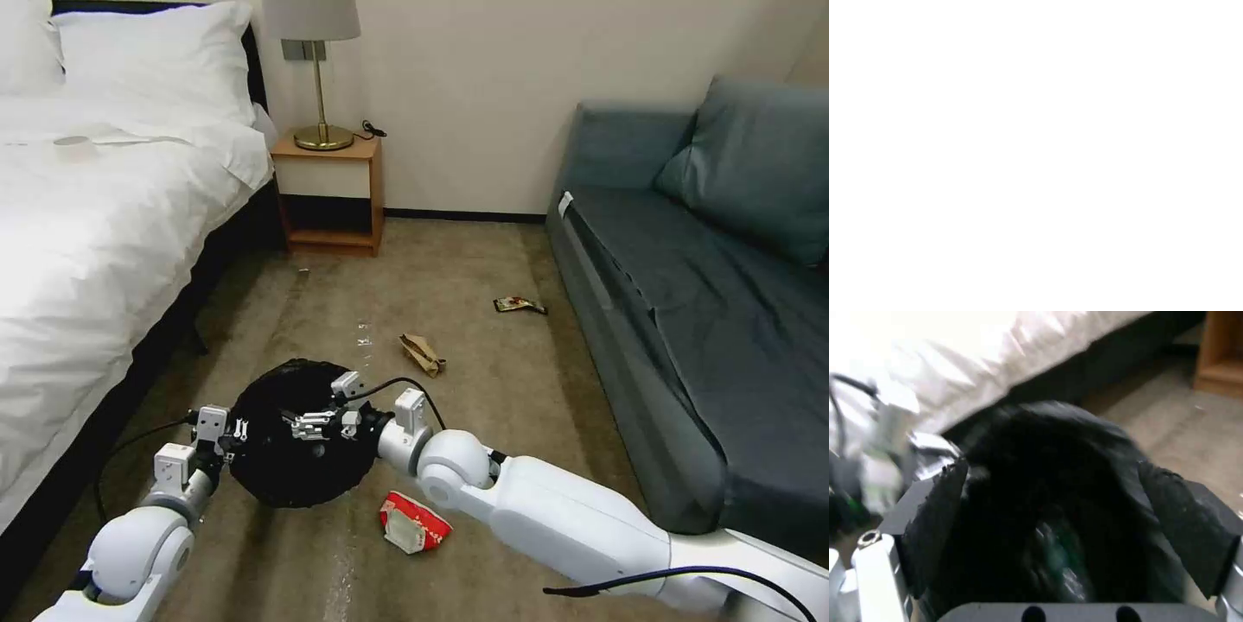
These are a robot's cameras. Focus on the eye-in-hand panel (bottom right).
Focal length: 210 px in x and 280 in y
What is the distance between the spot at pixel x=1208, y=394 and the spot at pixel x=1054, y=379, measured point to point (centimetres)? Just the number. 80.2
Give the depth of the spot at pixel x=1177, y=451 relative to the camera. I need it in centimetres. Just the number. 76.9
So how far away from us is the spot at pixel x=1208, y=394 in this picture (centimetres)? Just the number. 97.9
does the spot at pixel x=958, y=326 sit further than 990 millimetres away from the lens no
